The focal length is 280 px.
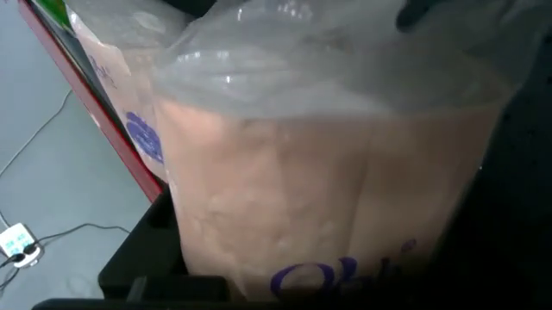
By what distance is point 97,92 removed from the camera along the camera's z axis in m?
0.41

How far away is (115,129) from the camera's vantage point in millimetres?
382

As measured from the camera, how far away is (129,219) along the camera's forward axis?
1321 millimetres
